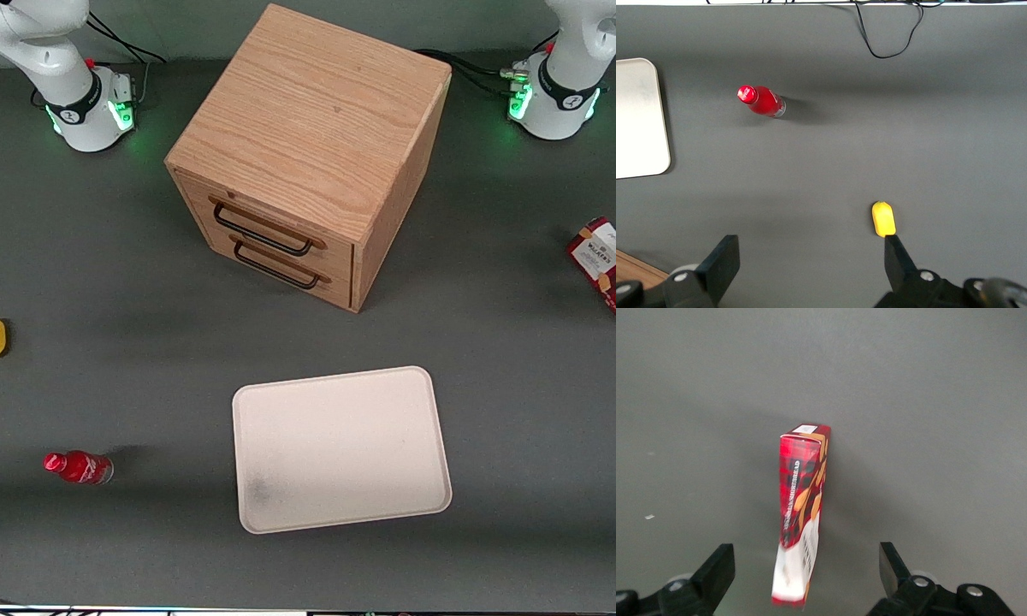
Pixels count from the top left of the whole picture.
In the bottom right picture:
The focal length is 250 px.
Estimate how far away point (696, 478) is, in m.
0.378
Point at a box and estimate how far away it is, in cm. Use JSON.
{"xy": [802, 500], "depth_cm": 26.6}
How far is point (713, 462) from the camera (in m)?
0.369
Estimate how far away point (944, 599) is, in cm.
9.9
